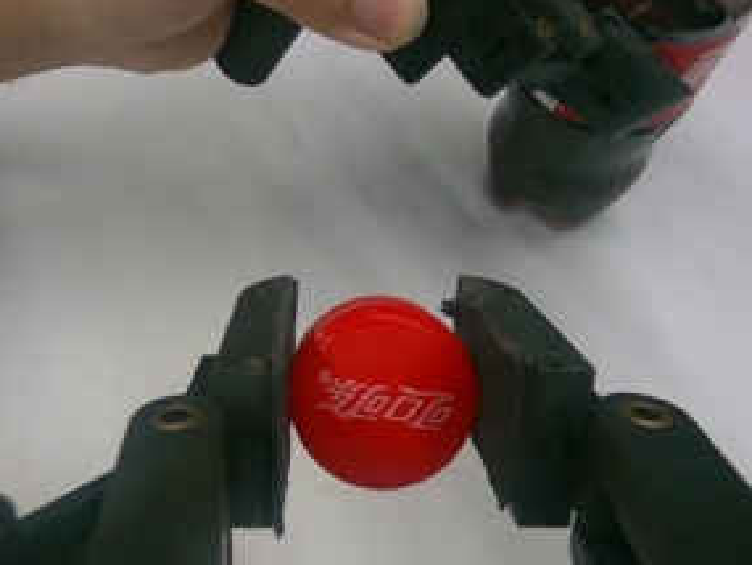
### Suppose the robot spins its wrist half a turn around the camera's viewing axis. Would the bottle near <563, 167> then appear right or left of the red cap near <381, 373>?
Left.

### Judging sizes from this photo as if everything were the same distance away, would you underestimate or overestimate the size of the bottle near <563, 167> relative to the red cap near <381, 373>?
Underestimate.

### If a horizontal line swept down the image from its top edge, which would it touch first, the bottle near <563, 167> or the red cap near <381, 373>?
The bottle.

